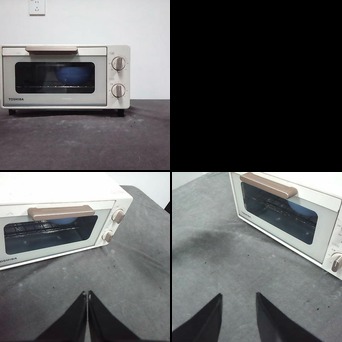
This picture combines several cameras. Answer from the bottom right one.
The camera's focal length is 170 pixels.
The steamer at (326, 189), relative to the gripper: left side or right side? Answer: right
Tool tip moves 40 cm along its heading. Still short of the steamer at (326, 189) afterwards? Answer: no
